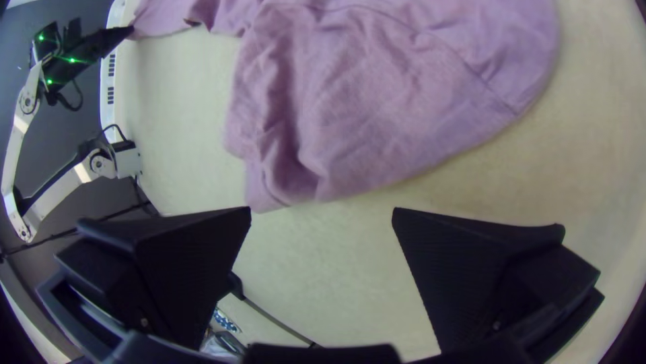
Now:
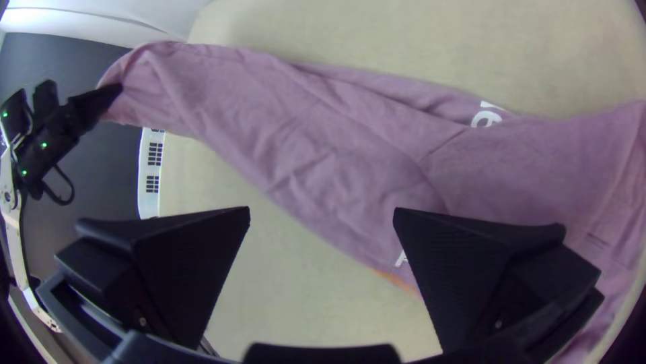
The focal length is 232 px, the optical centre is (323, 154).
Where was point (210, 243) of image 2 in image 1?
on the gripper
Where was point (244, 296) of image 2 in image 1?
[161, 53]
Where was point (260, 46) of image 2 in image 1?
out of view
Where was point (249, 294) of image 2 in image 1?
[165, 43]
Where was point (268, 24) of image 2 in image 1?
out of view
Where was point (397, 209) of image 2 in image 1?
on the gripper
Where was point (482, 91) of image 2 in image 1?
out of view
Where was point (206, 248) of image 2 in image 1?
on the gripper
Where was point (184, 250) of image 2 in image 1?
on the gripper
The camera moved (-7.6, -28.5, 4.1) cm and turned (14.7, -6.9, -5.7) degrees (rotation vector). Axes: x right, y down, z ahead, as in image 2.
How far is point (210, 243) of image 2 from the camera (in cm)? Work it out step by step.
In image 1: it moves with the camera, so can't triangulate
Depth by eye ≈ 7.0 cm
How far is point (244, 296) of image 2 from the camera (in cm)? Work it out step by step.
In image 1: (161, 53)
Lens distortion: too large to triangulate
Depth by eye ≈ 25.7 cm
